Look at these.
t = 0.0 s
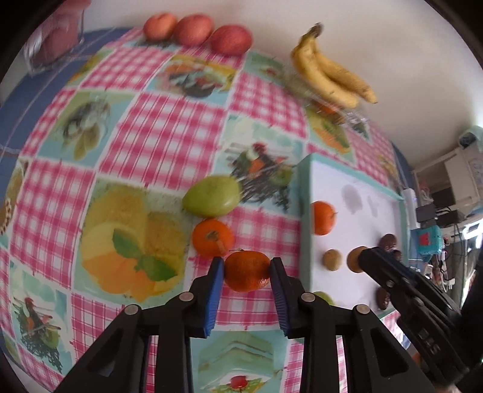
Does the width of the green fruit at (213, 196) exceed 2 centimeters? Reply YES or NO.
YES
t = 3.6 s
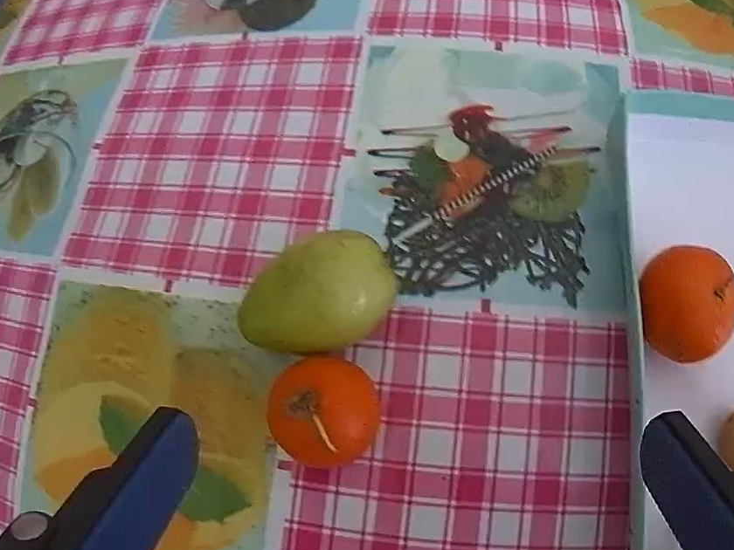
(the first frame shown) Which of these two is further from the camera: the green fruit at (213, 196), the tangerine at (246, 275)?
green fruit
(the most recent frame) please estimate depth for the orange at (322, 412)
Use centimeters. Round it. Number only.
15
